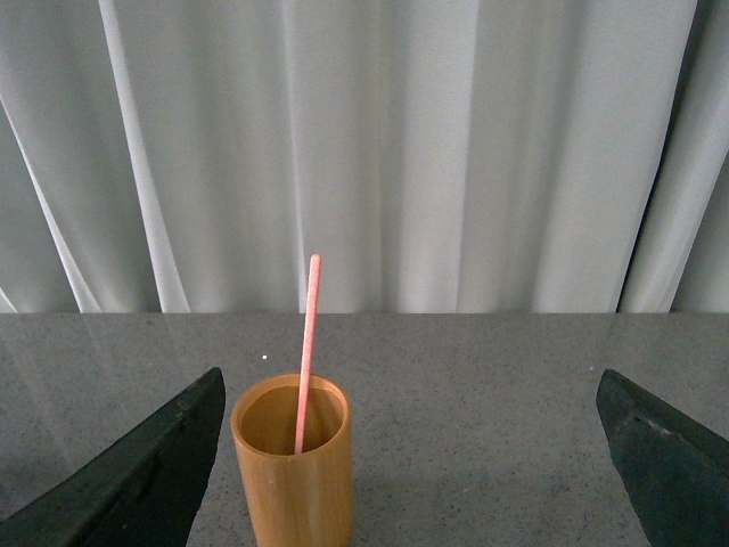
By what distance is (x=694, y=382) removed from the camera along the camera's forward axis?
513 millimetres

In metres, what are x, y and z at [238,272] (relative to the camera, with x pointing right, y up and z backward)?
(-0.181, 0.009, -0.646)

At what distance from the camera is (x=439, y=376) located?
525 mm

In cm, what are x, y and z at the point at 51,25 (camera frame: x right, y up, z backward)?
(-33.9, 27.4, -48.6)

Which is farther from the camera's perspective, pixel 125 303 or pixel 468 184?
pixel 125 303

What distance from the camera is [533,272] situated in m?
0.632

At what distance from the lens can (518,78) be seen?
1.612 ft

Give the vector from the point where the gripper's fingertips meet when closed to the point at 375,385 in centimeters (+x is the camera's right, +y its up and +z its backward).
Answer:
(0.3, -9.8, -41.3)

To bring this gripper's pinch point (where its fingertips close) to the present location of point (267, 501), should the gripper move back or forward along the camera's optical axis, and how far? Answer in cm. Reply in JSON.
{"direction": "forward", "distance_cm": 19.4}

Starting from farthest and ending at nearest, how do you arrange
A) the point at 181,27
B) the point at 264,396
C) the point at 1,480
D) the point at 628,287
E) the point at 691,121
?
the point at 628,287 → the point at 691,121 → the point at 181,27 → the point at 1,480 → the point at 264,396

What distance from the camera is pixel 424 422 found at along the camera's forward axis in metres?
0.465

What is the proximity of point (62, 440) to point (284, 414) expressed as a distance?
27.4 centimetres

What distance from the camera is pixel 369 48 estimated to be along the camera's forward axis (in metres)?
0.485

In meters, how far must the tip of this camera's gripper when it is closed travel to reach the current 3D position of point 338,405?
0.232

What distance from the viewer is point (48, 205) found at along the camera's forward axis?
0.554 m

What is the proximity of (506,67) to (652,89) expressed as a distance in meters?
0.162

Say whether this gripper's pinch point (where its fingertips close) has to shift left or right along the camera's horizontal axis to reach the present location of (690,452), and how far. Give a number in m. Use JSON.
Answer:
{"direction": "right", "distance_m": 0.046}

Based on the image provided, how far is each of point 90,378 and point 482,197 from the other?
0.516 m

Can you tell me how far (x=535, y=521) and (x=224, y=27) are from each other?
1.865ft

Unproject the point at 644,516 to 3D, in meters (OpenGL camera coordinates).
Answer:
(0.053, -0.045, -0.086)

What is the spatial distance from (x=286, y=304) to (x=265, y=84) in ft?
1.016

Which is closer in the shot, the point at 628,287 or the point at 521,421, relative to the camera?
the point at 521,421

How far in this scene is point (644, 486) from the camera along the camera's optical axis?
0.279ft

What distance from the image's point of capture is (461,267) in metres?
0.601

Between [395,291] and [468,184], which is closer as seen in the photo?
[468,184]

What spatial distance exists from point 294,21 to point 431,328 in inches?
15.58

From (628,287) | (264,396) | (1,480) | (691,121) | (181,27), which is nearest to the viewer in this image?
(264,396)
